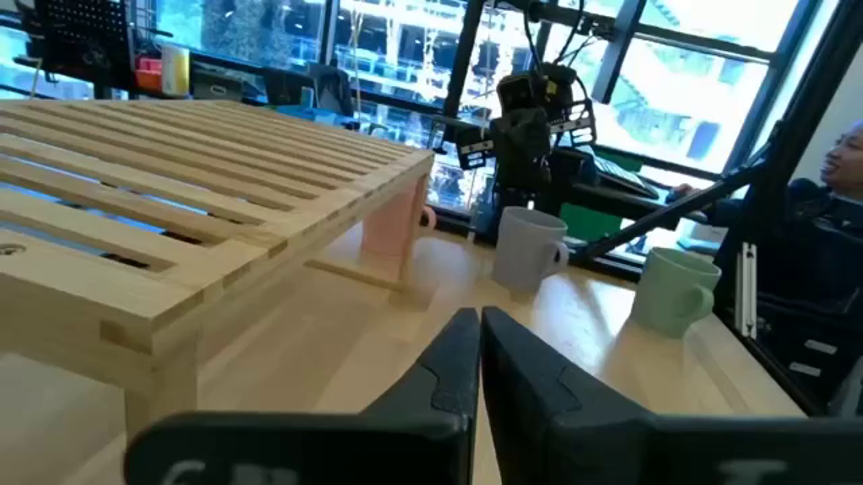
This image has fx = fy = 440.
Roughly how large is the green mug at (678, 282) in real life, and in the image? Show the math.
True size: about 11.9 cm
Edges: (663, 333), (688, 253)
Size in the image = sqrt((688 - 663)^2 + (333 - 253)^2) = 84 px
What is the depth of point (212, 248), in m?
0.153
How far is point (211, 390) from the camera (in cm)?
31.7
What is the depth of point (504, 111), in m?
0.602
